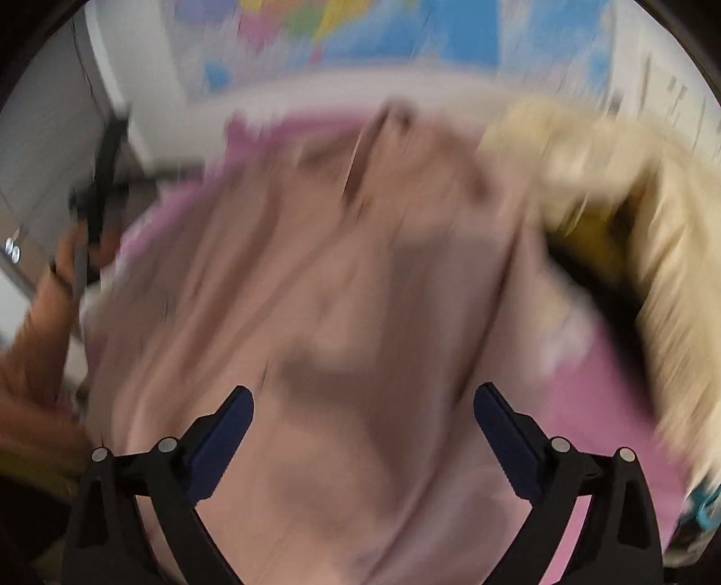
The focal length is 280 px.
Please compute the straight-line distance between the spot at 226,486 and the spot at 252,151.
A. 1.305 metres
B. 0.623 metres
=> B
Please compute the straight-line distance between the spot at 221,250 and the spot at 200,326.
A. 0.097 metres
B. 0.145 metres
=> A
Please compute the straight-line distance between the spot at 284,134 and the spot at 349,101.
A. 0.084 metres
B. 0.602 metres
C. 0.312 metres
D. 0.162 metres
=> D
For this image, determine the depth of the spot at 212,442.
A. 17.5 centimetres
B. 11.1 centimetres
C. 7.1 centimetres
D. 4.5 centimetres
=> C
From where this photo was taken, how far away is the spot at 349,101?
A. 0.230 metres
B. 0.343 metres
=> B
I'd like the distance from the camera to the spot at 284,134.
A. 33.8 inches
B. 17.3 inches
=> B
